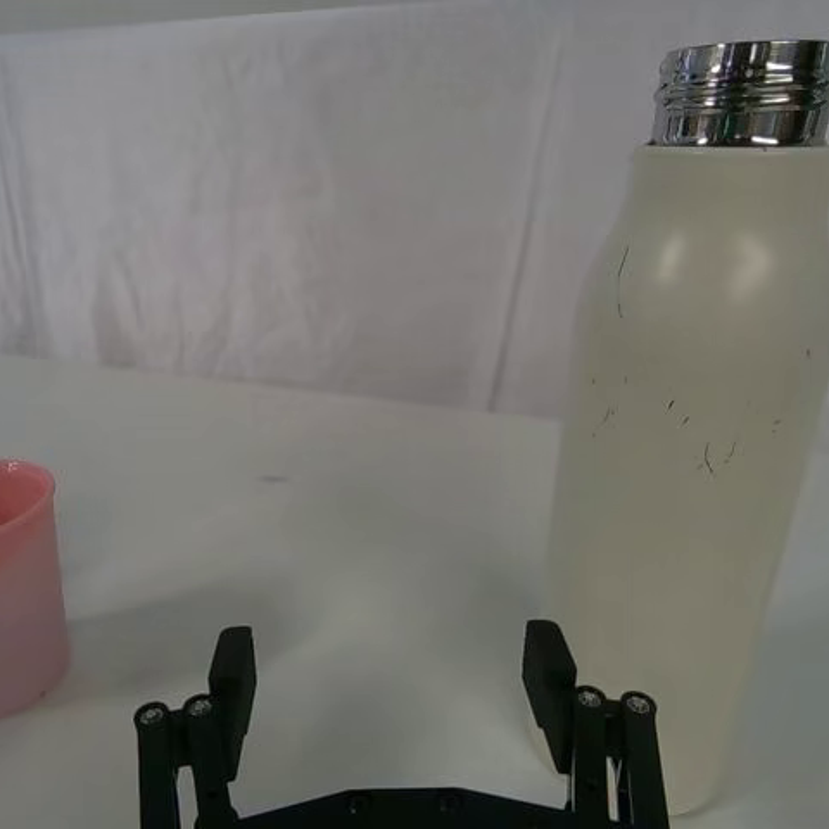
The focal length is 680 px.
Prompt: Guess the length of the bottle. Measure in m. Leave out the unit.
Response: 0.176

Prompt: How far does the camera sit from the bottle? Measure in m. Leave out the unit.
Response: 0.161

